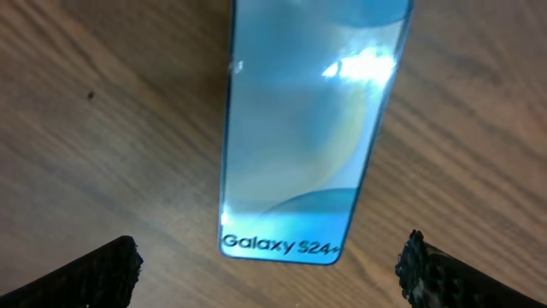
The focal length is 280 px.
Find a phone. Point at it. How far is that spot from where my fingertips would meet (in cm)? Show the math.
Where the fingertips would meet: at (271, 253), depth ≈ 9.5 cm
Phone: at (318, 47), depth ≈ 12.0 cm
Forward = object depth - fingertip depth = 12.0 - 9.5 = 2.5 cm
Right of the fingertips ≈ 2.0 cm
Down from the fingertips ≈ -8.0 cm
Distance = sqrt(forward^2 + right^2 + down^2) = sqrt(2.5^2 + 2.0^2 + (-8.0)^2) = 8.6 cm
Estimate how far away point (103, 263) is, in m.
0.078
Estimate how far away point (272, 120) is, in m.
0.134
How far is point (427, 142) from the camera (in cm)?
15.1
